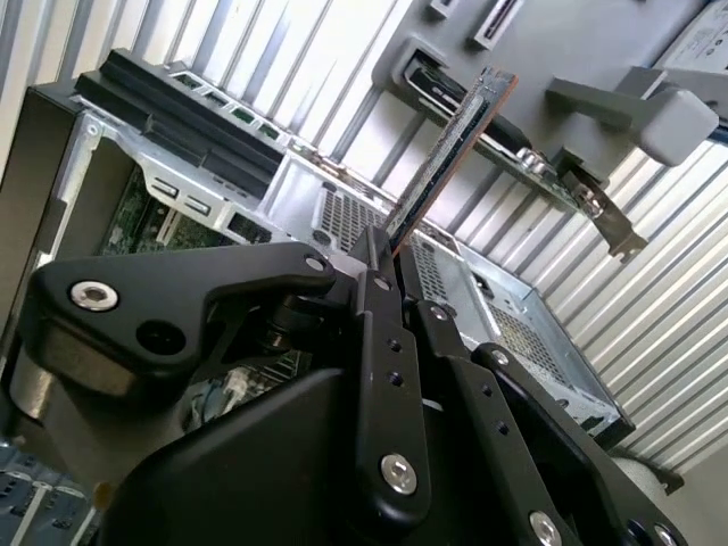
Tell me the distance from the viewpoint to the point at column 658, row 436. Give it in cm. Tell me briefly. Along the camera's viewing axis, the point at column 658, row 436 is 51.7 centimeters out.
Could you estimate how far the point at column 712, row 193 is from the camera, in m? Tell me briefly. The point at column 712, row 193 sits 0.381 meters from the camera.
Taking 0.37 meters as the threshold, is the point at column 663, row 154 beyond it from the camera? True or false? False
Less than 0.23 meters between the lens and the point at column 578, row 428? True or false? True
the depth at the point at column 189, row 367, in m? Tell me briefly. In this image, the depth of the point at column 189, row 367 is roughly 0.066 meters.
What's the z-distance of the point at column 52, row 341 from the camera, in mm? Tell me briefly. The point at column 52, row 341 appears at a camera distance of 62 millimeters.
